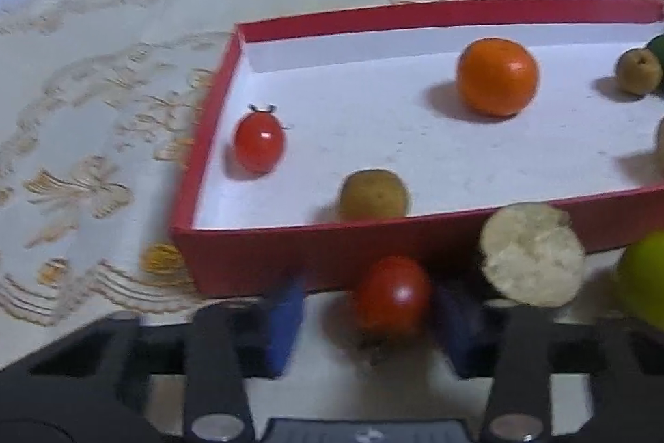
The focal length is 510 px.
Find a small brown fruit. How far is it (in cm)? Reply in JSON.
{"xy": [639, 72], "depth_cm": 25.8}
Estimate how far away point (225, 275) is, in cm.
16.6
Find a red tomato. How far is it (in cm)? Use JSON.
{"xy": [391, 294], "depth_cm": 14.7}
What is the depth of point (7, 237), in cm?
20.1
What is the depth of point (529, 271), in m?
0.138
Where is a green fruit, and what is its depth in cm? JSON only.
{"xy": [661, 275], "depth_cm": 13.3}
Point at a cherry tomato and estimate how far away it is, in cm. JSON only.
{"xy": [259, 134], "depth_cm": 22.2}
